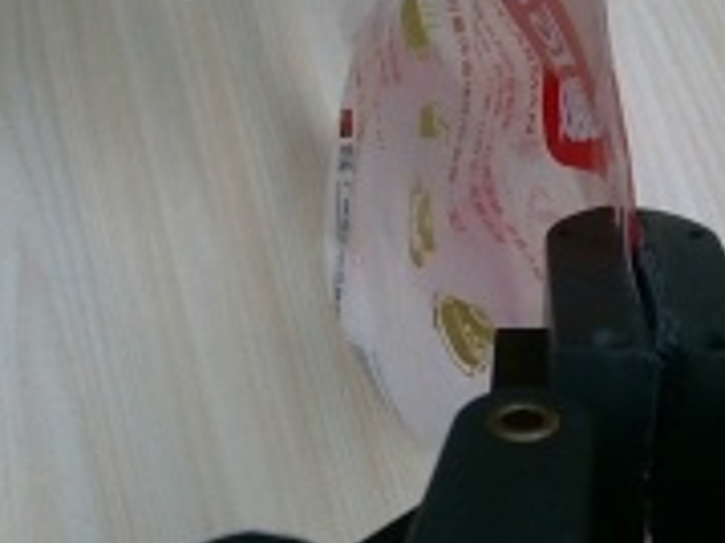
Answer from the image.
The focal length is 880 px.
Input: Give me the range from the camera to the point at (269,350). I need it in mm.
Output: 282 mm.
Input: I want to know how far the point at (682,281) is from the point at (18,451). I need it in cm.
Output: 22.7 cm.
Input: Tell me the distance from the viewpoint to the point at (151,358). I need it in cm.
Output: 27.8 cm.
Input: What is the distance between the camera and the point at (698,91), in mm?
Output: 316 mm.
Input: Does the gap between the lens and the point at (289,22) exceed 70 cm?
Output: No.
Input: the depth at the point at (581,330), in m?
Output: 0.080 m.
